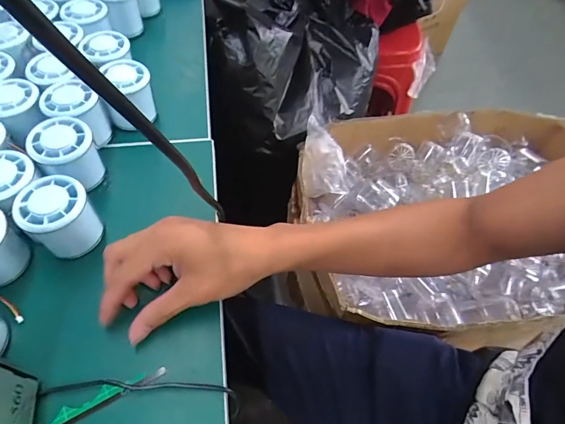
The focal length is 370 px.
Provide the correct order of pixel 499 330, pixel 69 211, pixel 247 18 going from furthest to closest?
pixel 247 18
pixel 499 330
pixel 69 211

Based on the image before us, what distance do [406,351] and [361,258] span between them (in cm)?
21.3

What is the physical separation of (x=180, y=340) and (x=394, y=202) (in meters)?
0.49

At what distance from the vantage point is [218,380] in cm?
29.3

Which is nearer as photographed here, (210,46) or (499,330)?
(499,330)

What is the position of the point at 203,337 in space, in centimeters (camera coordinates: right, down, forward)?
(-6.7, 10.6, 31.4)

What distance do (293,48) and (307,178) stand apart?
0.25 m

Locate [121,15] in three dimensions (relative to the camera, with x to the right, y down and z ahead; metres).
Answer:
(-0.219, -0.266, 0.502)

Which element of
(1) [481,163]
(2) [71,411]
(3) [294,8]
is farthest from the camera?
(3) [294,8]

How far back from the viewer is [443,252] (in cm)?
37.3

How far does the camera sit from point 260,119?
0.69m

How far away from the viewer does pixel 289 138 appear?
0.73m

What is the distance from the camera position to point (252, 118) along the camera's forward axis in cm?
68.9

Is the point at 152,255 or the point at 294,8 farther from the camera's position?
the point at 294,8

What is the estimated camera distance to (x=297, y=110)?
2.486 feet

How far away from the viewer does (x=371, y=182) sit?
0.74m

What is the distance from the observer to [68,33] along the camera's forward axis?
1.458 ft

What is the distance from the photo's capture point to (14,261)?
0.32 m

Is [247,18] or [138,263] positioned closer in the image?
[138,263]

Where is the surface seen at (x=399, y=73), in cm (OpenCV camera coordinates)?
(32.9, -39.0, 106.4)

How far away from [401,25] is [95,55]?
0.89 m

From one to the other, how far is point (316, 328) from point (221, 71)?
445 mm

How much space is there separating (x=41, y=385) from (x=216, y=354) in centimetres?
13.5
